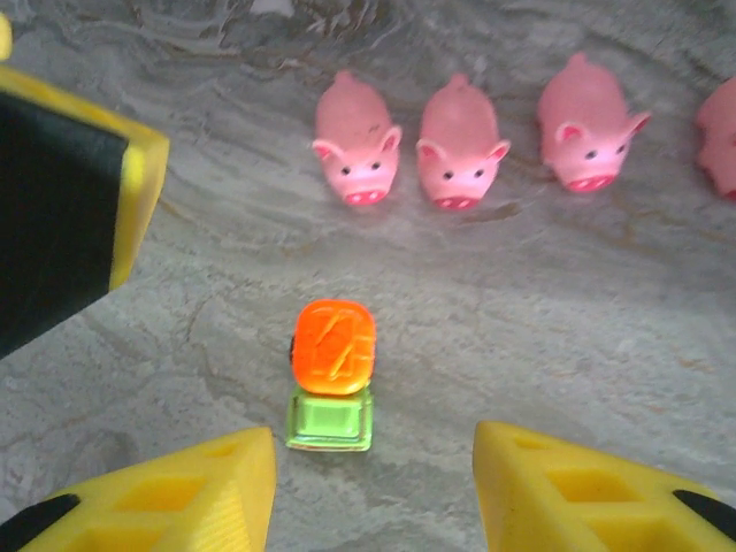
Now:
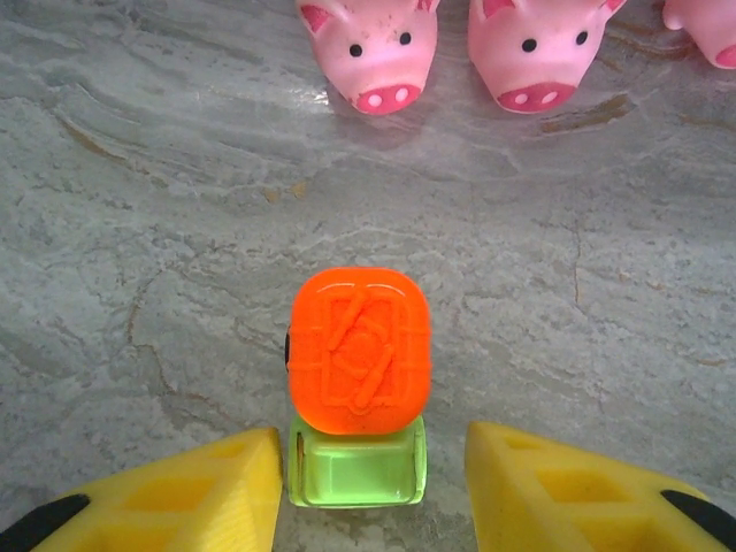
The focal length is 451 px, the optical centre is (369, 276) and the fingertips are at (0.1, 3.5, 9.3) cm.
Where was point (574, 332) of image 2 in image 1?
[473, 351]
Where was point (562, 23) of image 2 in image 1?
[467, 165]
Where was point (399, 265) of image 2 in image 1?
[366, 301]
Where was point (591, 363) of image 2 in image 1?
[483, 372]
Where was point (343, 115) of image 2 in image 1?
[337, 203]
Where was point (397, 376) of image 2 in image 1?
[352, 361]
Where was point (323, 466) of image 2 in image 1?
[308, 410]
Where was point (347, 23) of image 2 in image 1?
[341, 156]
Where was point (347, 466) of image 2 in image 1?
[321, 412]
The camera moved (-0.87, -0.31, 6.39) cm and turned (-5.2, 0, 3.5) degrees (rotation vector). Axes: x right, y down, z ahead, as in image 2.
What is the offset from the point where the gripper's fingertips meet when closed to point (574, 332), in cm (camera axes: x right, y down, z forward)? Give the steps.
In image 1: (473, 351)
Lens distortion: small
Without the rotation = (473, 351) rotated by (5.2, 0, -3.5) degrees = (475, 303)
Parallax in x = 475 − 574 = -99 px
Pixels from centre = 475 − 369 = 106 px
Depth = (focal length × move right − pixels from centre × move ahead) / parallax = (451 × (-0.87) − 106 × 6.39) / (-99) = (-392.37 − 677.34) / (-99) = -1069.71 / (-99) = 10.8 cm
Right of the camera = (x − centre x) × depth / focal length = (574 − 369) × 10.8 / 451 = 4.9 cm
Down from the camera = (y − centre y) × depth / focal length = (332 − 276) × 10.8 / 451 = 1.3 cm
Offset = (right, down, depth) − fingertips = (4.9, 1.3, 10.8) − (0.1, 3.5, 9.3) = (4.8, -2.2, 1.5) cm
Between the fingers? no
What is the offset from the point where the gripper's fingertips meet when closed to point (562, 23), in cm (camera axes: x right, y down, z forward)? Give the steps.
In image 1: (467, 165)
Lens distortion: small
Without the rotation = (467, 165) rotated by (5.2, 0, -3.5) degrees = (461, 114)
Parallax in x = 461 − 562 = -101 px
Pixels from centre = 461 − 369 = 92 px
Depth = (focal length × move right − pixels from centre × move ahead) / parallax = (451 × (-0.87) − 92 × 6.39) / (-101) = (-392.37 − 587.88) / (-101) = -980.25 / (-101) = 9.7 cm
Right of the camera = (x − centre x) × depth / focal length = (562 − 369) × 9.7 / 451 = 4.2 cm
Down from the camera = (y − centre y) × depth / focal length = (23 − 276) × 9.7 / 451 = -5.4 cm
Offset = (right, down, depth) − fingertips = (4.2, -5.4, 9.7) − (0.1, 3.5, 9.3) = (4.1, -8.9, 0.4) cm
Between the fingers? no
